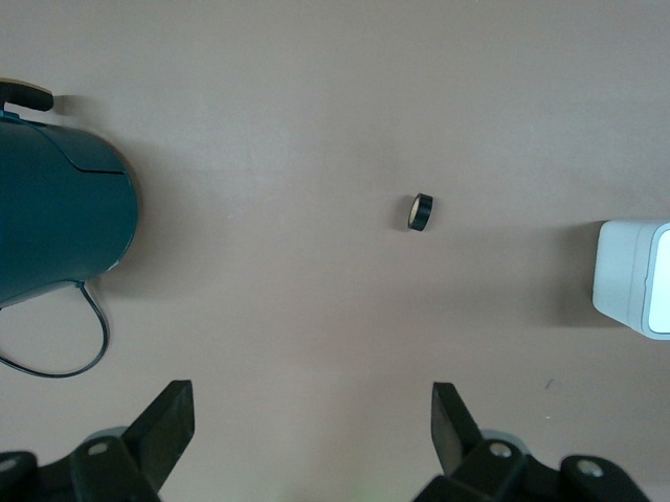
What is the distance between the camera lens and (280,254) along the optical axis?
62.7 centimetres

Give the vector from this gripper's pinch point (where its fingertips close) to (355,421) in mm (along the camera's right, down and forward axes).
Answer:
(39, 214, 506)

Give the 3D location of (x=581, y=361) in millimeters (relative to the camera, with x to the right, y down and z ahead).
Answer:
(388, 169, 642)

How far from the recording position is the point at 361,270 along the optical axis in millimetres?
628

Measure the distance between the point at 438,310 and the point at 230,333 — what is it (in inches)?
13.03

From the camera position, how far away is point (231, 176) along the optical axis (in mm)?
609

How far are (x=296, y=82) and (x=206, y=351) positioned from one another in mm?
441

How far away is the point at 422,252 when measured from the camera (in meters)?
0.621

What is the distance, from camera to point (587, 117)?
0.582m

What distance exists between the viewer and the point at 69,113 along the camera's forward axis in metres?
0.600

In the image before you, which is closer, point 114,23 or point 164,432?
point 164,432

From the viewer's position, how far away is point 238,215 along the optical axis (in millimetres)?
619

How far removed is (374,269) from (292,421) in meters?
0.291

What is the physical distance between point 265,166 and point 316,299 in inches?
8.56

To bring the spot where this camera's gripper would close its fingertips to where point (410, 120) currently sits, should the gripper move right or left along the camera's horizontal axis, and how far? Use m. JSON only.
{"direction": "right", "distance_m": 0.116}

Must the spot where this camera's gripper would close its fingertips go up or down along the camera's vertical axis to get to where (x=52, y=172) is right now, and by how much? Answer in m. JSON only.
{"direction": "up", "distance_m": 0.156}

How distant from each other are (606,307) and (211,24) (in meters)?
0.701

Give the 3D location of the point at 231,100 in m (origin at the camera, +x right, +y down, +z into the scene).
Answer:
(-0.156, -0.226, 0.591)

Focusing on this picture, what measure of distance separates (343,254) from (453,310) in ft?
0.633

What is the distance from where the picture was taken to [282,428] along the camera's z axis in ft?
2.214

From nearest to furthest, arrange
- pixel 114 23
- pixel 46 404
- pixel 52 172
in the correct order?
pixel 52 172 < pixel 114 23 < pixel 46 404

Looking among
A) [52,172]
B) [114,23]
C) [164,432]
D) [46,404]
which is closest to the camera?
[164,432]

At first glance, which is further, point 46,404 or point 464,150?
point 46,404

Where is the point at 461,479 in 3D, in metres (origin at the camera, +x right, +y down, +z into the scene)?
(0.028, 0.052, 0.093)

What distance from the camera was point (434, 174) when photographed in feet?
1.973

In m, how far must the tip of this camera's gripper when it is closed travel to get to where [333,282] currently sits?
0.468

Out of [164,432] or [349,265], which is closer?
[164,432]
